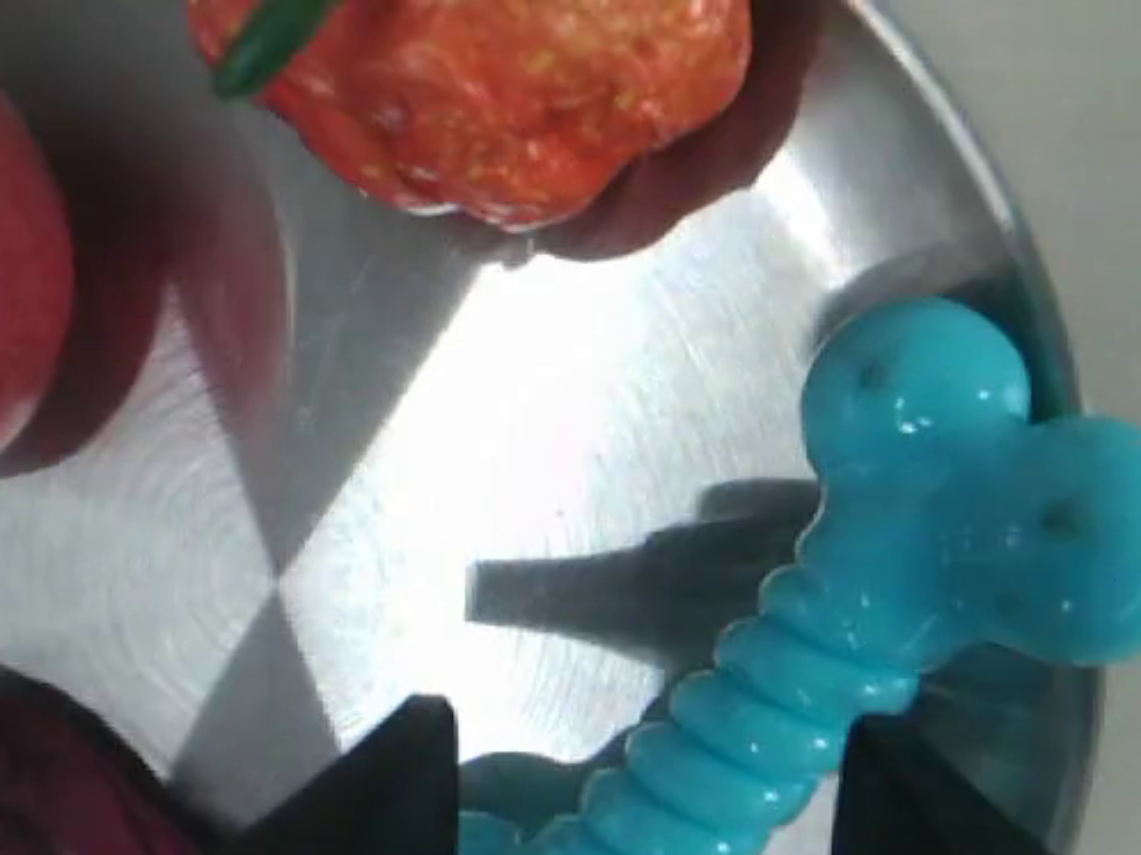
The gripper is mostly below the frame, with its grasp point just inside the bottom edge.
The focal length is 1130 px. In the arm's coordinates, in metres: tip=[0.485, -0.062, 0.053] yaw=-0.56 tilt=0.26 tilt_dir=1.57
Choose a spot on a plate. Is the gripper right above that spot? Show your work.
Plate: at (425, 459)
Where the gripper would land: (666, 720)
Offset right in the picture: about -0.044 m
Offset up in the picture: about 0.030 m
Picture right, in the arm's axes = (cos(yaw), sin(yaw)) = (cos(-0.56), sin(-0.56)) = (0.847, -0.531)
Picture up, in the arm's axes = (-sin(yaw), cos(yaw)) = (0.531, 0.847)
Move = offset right * picture right + offset up * picture up = -0.044 * (0.847, -0.531) + 0.030 * (0.531, 0.847) = (-0.021, 0.049) m
Goal = tip + move = (0.485, -0.062) + (-0.021, 0.049) = (0.464, -0.013) m
Distance to move = sqrt((-0.021)^2 + 0.049^2) = 0.053 m
Lined up (within 0.02 m)? 0.053 >= 0.02, so no
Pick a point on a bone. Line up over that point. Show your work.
Bone: at (812, 665)
Where the gripper would land: (666, 720)
Offset right in the picture: about 0.019 m
Offset up in the picture: about 0.009 m
Picture right, in the arm's axes = (cos(yaw), sin(yaw)) = (cos(-0.56), sin(-0.56)) = (0.847, -0.531)
Picture up, in the arm's axes = (-sin(yaw), cos(yaw)) = (0.531, 0.847)
Move = offset right * picture right + offset up * picture up = 0.019 * (0.847, -0.531) + 0.009 * (0.531, 0.847) = (0.021, -0.002) m
Goal = tip + move = (0.485, -0.062) + (0.021, -0.002) = (0.506, -0.064) m
Distance to move = sqrt(0.021^2 + (-0.002)^2) = 0.021 m
Lined up already (within 0.02 m)? 0.021 >= 0.02, so no
